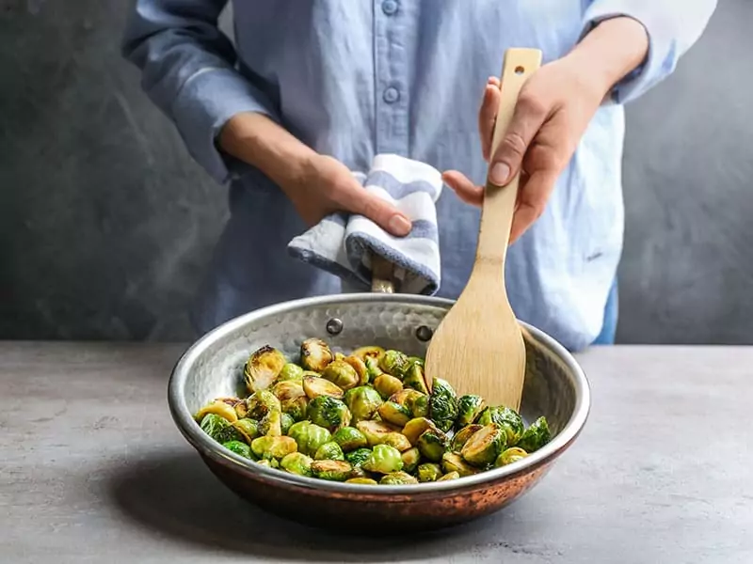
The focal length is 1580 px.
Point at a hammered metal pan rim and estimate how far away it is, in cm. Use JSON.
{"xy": [363, 489], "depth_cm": 90.5}
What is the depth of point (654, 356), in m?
1.262
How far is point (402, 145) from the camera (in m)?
1.295
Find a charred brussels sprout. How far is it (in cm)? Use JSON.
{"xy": [442, 404], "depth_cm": 102.6}
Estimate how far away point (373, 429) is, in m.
1.026
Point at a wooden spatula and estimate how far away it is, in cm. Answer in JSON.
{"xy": [485, 303], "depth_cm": 109.7}
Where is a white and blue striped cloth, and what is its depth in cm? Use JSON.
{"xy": [365, 237], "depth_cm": 115.3}
